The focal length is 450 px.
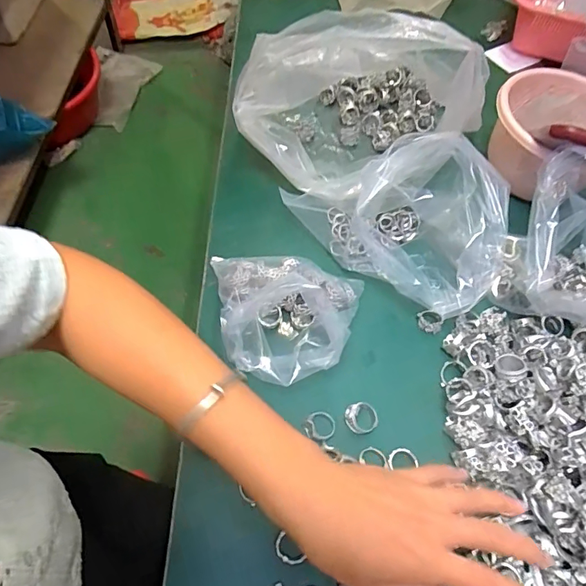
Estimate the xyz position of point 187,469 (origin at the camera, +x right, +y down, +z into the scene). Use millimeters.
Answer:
(-79, 132, 339)

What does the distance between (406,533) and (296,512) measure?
62mm

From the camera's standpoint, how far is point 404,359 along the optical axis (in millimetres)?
406

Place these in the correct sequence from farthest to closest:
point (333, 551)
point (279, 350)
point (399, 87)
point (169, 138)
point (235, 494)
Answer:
1. point (169, 138)
2. point (399, 87)
3. point (279, 350)
4. point (235, 494)
5. point (333, 551)

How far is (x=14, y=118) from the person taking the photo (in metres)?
0.99

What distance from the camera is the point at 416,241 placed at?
445 millimetres

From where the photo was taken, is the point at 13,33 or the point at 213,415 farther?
the point at 13,33

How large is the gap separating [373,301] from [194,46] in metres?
1.45

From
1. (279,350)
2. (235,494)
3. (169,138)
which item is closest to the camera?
(235,494)

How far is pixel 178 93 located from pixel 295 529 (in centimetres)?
143.6

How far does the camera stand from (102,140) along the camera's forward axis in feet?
4.48

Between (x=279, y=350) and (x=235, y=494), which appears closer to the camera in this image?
(x=235, y=494)

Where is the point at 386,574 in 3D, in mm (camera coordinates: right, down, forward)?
(52, 155, 249)

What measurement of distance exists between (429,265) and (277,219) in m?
0.15

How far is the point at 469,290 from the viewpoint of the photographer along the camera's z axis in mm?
393

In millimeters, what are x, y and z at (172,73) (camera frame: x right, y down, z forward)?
(-387, -707, 1459)

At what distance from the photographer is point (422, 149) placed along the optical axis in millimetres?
392

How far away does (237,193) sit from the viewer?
1.582 ft

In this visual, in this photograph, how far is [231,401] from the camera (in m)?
0.28

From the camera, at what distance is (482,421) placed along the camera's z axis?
14.32 inches

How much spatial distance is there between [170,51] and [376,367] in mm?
1502

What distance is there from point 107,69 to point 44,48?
248 millimetres
